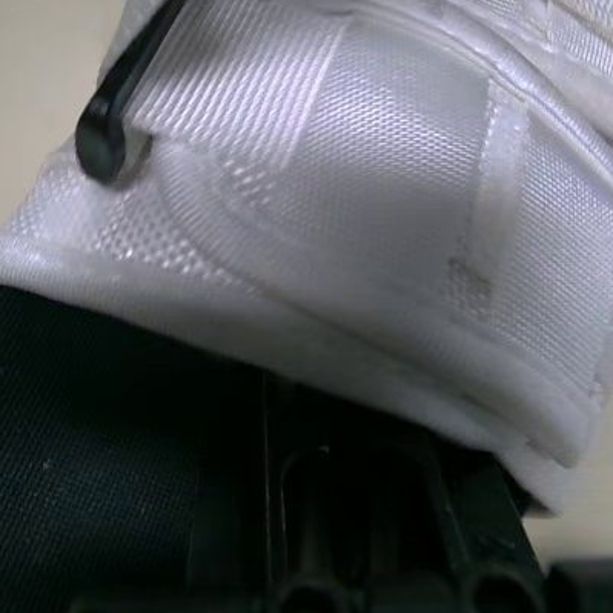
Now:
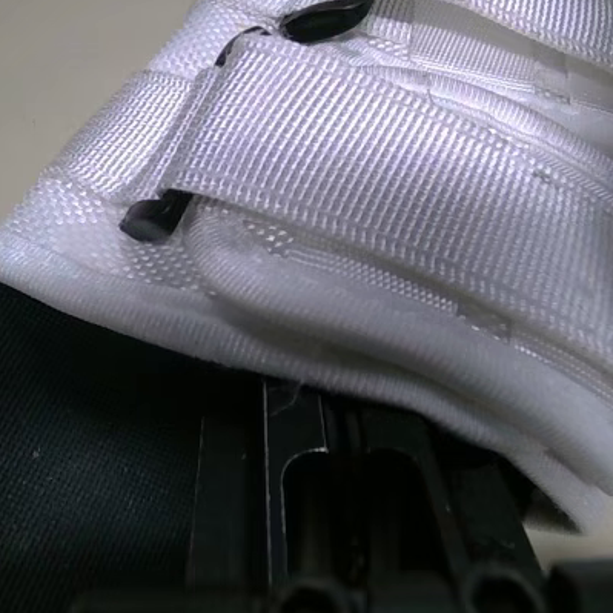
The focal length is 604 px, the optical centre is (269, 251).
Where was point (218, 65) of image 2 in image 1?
moved
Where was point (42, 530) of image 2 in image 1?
[60, 543]
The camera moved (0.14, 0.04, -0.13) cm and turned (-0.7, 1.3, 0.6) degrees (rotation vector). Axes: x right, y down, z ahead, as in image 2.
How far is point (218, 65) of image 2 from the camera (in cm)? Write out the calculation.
In image 1: it moved, so can't triangulate
Estimated depth ≈ 7.6 cm
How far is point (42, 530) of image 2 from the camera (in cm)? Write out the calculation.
In image 1: (60, 543)
Lens distortion: small
Corrected for the turn = (60, 543) rotated by (0.7, -1.3, -0.6) degrees = (49, 539)
Disparity in y = 539 − 530 = 9 px, too small to triangulate
Estimated depth ≈ 7.8 cm
